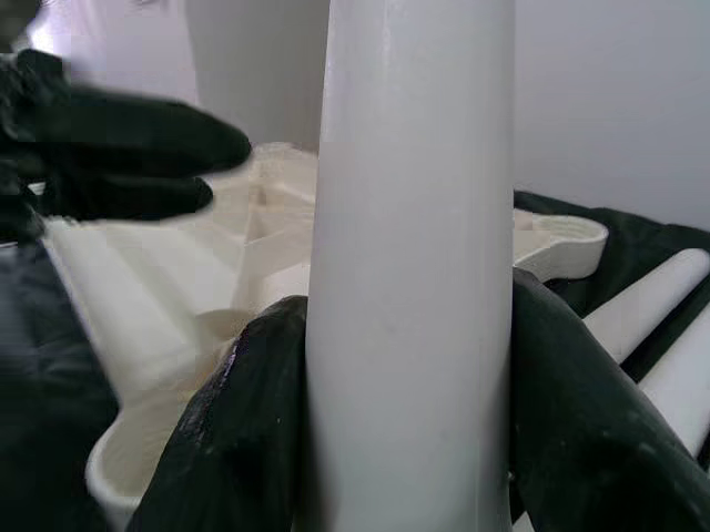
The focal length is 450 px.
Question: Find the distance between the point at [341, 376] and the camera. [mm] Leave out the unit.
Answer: 68

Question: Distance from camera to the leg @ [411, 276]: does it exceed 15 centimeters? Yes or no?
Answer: no

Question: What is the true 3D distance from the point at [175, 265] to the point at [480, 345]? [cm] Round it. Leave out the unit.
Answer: 31

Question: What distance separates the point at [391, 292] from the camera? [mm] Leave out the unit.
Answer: 67

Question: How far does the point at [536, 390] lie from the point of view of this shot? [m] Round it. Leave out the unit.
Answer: 0.06

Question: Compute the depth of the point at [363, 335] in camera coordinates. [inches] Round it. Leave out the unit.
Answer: 3

